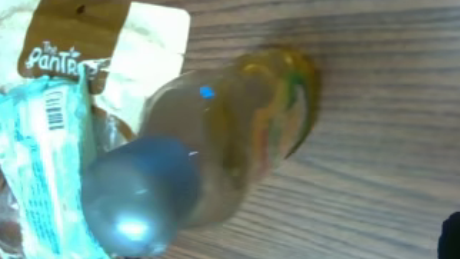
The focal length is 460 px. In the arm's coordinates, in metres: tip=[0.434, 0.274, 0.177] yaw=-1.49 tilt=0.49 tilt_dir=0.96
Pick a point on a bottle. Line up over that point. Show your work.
Bottle: at (227, 116)
Where the gripper would land: (343, 91)
Gap right in the image ≈ -0.024 m
Gap up in the image ≈ 0.008 m (measured in the arm's xy plane; from this camera angle, the point appears below the landing spot)
Image right, in the arm's axes = (cos(yaw), sin(yaw)) = (cos(-1.49), sin(-1.49)) = (0.081, -0.997)
Image up, in the arm's axes = (-sin(yaw), cos(yaw)) = (0.997, 0.081)
Move = gap right × image right + gap up × image up = -0.024 × (0.081, -0.997) + 0.008 × (0.997, 0.081) = (0.006, 0.025) m
New position = tip + move = (0.434, 0.274) + (0.006, 0.025) = (0.440, 0.299) m
Distance to move = √(0.006² + 0.025²) = 0.026 m
Lined up already (within 0.02 m)? 0.026 ≥ 0.02, so no
